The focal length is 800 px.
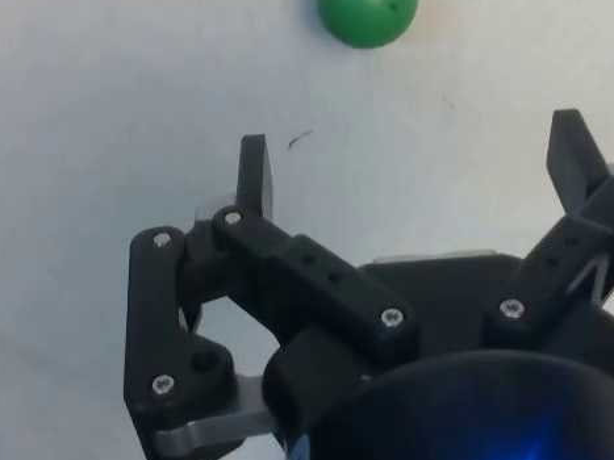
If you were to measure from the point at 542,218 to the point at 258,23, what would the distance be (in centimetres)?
18.5

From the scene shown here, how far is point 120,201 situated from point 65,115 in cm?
5.7

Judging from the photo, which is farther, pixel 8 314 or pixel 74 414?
pixel 74 414

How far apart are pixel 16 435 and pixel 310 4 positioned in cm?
39.0

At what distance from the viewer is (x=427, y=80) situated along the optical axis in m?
0.392

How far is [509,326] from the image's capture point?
0.128 m

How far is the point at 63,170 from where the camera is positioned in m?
0.437

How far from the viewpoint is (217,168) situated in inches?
16.95

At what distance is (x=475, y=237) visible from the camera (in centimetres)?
44.6

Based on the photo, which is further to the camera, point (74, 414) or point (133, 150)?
point (74, 414)

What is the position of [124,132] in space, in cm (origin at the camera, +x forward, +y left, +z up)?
(42.0, 9.5, 5.1)

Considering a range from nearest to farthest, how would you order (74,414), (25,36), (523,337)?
(523,337) → (25,36) → (74,414)

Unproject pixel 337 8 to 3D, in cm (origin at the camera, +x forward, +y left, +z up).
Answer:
(33.6, -1.3, 9.2)

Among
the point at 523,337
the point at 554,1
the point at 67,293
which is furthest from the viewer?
the point at 67,293

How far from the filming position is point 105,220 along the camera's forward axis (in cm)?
45.6

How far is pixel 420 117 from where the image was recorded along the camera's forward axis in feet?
1.326

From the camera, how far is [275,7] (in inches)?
14.74

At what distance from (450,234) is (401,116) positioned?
80mm

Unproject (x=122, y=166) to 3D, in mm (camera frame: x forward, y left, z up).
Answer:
(433, 99, 34)

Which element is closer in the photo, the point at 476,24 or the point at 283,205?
the point at 476,24

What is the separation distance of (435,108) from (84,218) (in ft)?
0.675

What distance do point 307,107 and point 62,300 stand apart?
0.677 ft

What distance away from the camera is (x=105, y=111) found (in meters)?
0.414
